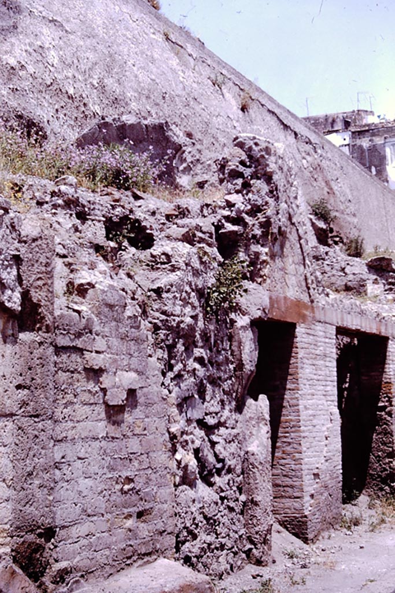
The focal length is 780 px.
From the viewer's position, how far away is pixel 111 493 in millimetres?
5359

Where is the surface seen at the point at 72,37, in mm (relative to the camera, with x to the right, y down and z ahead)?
(-1904, -3918, 11805)

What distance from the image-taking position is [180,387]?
256 inches

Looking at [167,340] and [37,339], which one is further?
[167,340]

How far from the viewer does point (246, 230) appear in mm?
8156

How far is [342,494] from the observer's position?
34.1 ft

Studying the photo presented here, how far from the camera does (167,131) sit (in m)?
10.6

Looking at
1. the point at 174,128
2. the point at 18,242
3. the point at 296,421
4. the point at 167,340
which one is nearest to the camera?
the point at 18,242

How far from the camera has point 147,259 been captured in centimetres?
657

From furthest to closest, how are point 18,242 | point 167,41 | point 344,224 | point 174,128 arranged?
point 344,224 → point 167,41 → point 174,128 → point 18,242

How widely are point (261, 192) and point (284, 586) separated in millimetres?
3985

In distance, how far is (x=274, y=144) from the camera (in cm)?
877

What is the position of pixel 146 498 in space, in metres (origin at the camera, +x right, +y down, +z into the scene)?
(-0.37, 1.49, 5.72)

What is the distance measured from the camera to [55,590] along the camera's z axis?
4.71 metres

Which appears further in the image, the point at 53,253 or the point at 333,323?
the point at 333,323

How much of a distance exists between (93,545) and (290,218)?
5.15m

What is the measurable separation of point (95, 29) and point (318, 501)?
8031 mm

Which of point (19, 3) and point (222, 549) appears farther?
point (19, 3)

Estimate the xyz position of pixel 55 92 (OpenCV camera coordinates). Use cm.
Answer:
(-201, -288, 1099)

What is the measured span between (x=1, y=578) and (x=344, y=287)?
9138 millimetres

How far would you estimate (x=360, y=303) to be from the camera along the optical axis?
11.4 meters

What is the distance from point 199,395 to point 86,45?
23.8ft

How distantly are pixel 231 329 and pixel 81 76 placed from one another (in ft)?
19.3
